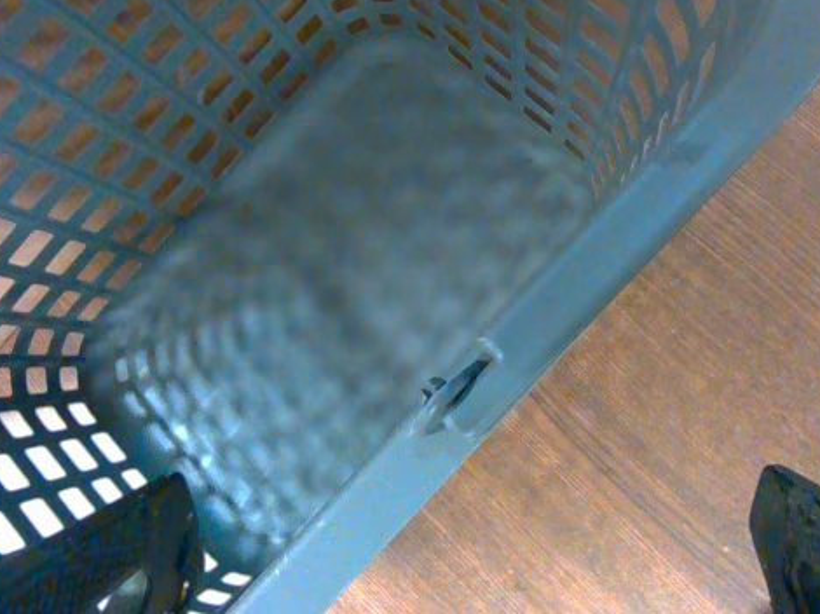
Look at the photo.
1. the 3d offset from hand to the grey basket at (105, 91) in hand frame
In meters, please. Leave out the unit. Count right and down and forward as positive.
-0.204, -0.040, 0.255
